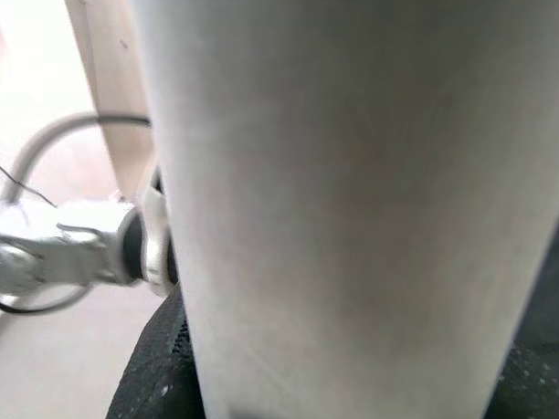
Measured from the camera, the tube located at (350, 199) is 4.7 centimetres away.
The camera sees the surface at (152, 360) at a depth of 6.4 centimetres.
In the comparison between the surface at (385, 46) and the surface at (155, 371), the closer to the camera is the surface at (385, 46).
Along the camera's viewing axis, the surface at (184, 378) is 6.3 centimetres out.
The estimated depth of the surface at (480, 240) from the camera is 4.9 centimetres.
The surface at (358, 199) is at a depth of 4.7 centimetres.
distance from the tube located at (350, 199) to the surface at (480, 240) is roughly 1.9 centimetres
